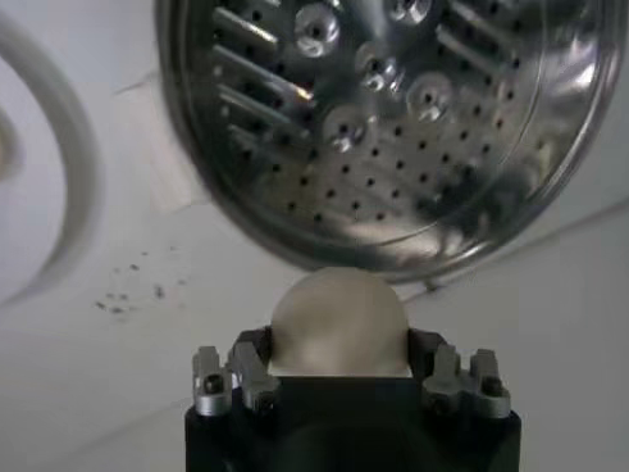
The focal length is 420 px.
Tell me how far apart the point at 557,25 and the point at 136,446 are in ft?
2.203

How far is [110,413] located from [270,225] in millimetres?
390

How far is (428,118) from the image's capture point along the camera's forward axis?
1.125ft

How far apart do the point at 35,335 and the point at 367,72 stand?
48.1 centimetres

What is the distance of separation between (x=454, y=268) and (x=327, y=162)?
13.0cm

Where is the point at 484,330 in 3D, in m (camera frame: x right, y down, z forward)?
(0.248, 0.137, 0.605)

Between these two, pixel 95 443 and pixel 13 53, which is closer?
pixel 13 53

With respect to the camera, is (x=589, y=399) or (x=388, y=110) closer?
(x=388, y=110)

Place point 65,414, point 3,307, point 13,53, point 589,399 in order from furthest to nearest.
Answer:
point 589,399, point 65,414, point 3,307, point 13,53

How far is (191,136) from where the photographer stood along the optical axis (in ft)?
0.832

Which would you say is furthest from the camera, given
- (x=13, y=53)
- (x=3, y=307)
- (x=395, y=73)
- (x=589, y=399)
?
(x=589, y=399)

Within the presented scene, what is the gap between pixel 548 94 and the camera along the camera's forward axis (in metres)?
0.333

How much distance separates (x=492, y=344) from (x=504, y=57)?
429 mm

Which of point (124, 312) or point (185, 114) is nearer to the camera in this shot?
point (185, 114)

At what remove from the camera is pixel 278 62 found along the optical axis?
0.313 m

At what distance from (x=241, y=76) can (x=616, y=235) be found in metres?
0.571

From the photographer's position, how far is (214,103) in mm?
316

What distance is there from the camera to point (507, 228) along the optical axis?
306 mm

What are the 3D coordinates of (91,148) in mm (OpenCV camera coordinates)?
(-236, -93, 444)

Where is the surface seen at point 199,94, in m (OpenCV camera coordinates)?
(-0.086, -0.105, 0.313)

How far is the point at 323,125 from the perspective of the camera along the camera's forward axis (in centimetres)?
33.4

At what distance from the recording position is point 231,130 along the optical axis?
0.325 m

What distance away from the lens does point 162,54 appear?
0.237 metres
